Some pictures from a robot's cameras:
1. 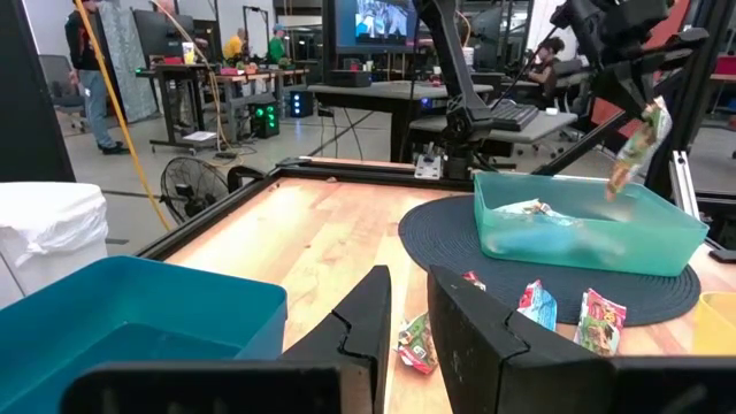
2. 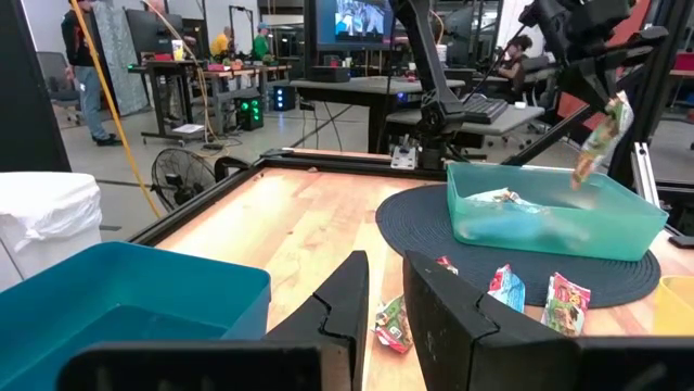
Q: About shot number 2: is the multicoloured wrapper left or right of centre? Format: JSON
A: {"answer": "right"}
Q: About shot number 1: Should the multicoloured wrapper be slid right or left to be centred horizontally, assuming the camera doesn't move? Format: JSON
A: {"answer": "left"}
